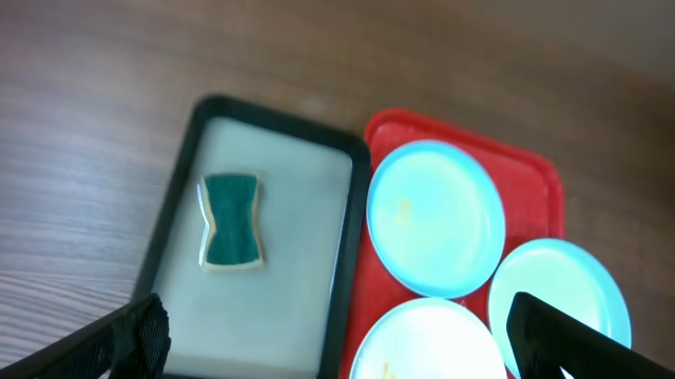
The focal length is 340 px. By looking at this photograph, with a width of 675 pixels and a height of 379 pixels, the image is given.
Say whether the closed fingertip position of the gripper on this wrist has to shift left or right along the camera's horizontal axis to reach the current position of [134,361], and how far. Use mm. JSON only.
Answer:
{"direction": "left", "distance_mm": 49}

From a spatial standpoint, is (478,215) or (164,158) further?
(478,215)

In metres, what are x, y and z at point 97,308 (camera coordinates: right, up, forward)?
(-0.213, -0.105, 0.300)

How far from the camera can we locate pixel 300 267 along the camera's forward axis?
1.168 feet

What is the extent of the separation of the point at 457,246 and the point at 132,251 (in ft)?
1.16

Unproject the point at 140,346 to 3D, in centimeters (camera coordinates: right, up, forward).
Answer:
(-4.9, -3.9, 8.4)

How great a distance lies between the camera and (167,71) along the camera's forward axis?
0.37 metres

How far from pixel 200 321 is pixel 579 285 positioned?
1.509 ft

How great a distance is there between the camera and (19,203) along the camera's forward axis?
0.30 metres

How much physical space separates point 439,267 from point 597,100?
43.8 cm

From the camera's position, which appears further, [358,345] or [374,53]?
[374,53]

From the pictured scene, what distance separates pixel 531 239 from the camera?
0.46 meters

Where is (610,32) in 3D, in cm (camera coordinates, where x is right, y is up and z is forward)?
(44.2, 25.7, 55.0)

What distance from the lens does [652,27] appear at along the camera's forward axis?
532mm

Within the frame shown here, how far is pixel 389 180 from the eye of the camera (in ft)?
1.35

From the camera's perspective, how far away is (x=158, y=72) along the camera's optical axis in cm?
36.9

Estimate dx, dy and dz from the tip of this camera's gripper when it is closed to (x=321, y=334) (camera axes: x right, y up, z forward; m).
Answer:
(-0.016, -0.113, 0.252)

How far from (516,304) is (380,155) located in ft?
1.11

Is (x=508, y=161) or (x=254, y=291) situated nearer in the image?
(x=254, y=291)

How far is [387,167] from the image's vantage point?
409 millimetres

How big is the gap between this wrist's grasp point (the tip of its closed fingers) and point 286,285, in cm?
26.6

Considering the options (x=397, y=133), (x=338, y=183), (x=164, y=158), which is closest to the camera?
(x=164, y=158)

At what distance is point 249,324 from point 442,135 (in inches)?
12.75

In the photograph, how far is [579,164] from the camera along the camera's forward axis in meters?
0.52

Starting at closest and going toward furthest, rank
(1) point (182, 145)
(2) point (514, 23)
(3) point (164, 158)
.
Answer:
(1) point (182, 145) → (3) point (164, 158) → (2) point (514, 23)

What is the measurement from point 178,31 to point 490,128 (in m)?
0.42

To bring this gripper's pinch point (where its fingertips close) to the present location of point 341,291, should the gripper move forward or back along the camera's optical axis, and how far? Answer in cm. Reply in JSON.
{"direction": "forward", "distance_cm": 25.4}
